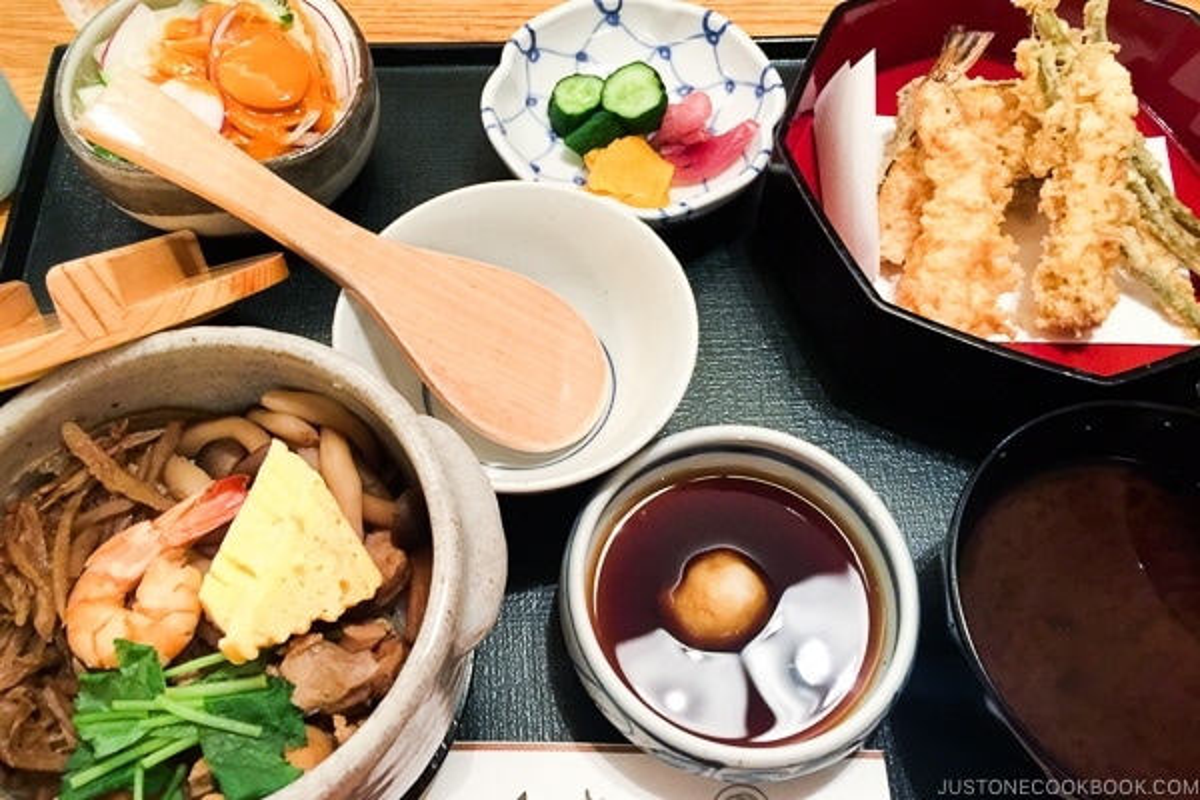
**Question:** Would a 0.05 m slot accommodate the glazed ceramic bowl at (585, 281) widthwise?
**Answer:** No.

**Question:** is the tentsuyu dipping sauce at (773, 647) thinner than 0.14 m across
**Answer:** Yes.

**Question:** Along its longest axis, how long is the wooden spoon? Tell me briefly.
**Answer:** Judging from the image, the wooden spoon is about 0.188 m long.

